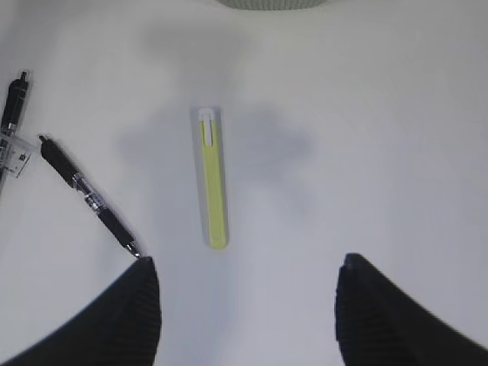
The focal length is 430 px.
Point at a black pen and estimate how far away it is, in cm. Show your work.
Position in the image: (50, 151)
Edges: (41, 140), (138, 249)
Span in pixels = √((138 − 41)² + (249 − 140)²) = 146 px
Physical span ≈ 13.6 cm
Distance from the camera = focal length × physical span / span in pixels = 430 × 13.6 / 146 = 40.1 cm
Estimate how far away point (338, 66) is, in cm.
40.1
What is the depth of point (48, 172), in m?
0.400
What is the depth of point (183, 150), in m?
0.397
